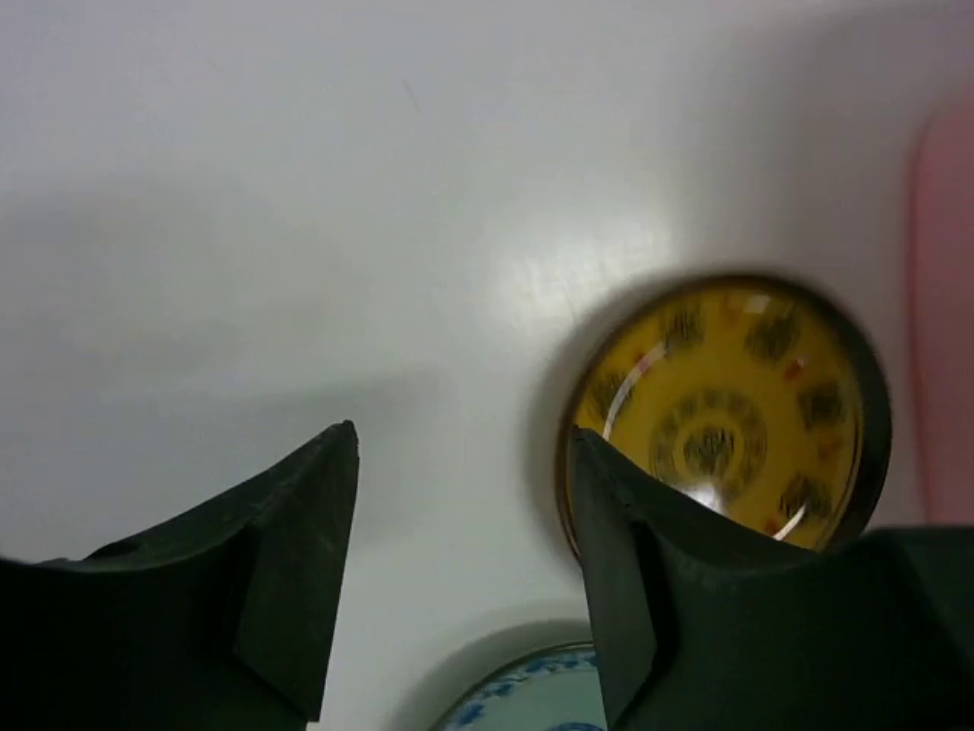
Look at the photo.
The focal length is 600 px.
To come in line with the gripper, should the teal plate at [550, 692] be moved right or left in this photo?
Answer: left
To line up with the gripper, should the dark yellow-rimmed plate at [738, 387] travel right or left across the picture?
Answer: left
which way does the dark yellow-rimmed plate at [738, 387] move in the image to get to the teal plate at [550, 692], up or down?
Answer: down
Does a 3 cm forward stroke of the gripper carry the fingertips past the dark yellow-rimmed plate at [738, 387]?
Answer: no
